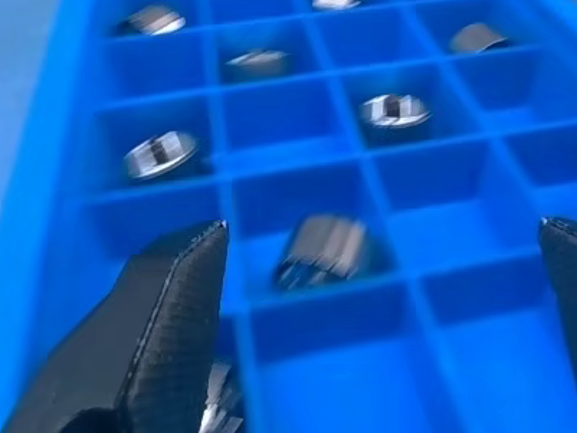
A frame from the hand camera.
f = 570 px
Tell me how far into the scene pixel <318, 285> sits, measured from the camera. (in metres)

Roughly 0.178 m.

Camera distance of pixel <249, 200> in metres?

It's 0.208 m away.

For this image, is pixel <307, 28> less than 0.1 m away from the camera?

No

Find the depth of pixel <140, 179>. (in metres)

That's 0.221 m.

